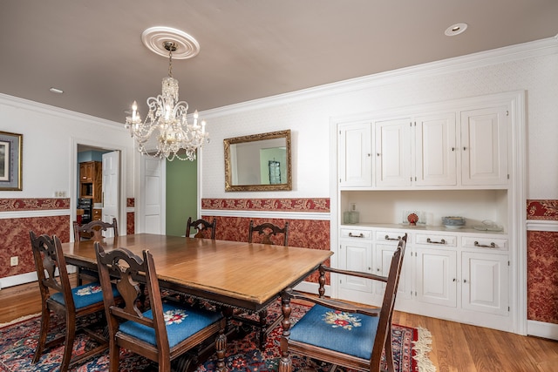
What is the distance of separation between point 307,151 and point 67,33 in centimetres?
254

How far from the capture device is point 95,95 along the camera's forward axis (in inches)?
136

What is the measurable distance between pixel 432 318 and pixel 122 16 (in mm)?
3718

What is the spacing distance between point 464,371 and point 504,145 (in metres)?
1.89

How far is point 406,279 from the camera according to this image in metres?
2.78

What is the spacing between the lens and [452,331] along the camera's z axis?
2.38 metres

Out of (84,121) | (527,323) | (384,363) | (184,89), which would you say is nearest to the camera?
(384,363)

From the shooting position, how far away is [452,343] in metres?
2.19

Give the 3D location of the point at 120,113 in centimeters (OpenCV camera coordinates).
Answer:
(-249, -114, 423)

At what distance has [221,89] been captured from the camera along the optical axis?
3.31m

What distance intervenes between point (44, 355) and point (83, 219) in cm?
537

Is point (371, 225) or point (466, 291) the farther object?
point (371, 225)

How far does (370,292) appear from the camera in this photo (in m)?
2.94

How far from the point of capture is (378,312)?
1.37m

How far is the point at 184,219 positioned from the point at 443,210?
4959 mm

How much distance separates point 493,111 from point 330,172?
1648 millimetres

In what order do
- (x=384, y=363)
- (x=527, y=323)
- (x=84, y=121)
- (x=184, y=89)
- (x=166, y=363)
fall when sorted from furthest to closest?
(x=84, y=121)
(x=184, y=89)
(x=527, y=323)
(x=384, y=363)
(x=166, y=363)

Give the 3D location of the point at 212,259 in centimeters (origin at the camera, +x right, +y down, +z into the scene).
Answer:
(-49, 54, 197)

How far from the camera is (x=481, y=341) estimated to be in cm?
221

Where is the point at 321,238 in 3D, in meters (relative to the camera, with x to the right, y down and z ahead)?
(0.52, 0.64, 3.28)

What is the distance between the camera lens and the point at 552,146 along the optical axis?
2.28 m

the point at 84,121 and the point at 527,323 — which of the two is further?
the point at 84,121
